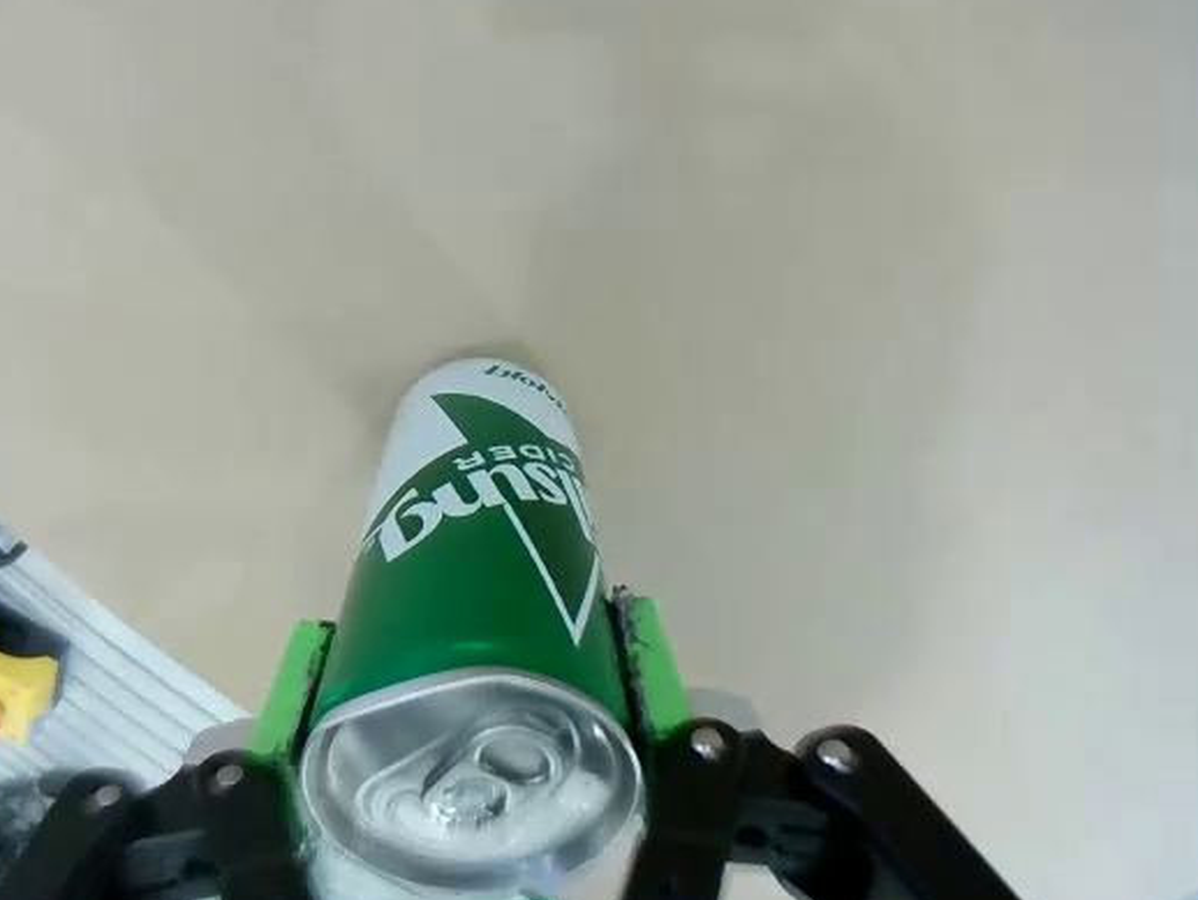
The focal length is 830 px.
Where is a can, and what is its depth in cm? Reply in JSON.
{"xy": [470, 760], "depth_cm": 10.8}
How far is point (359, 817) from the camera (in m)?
0.111
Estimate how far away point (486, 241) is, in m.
0.225
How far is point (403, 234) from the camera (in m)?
0.225
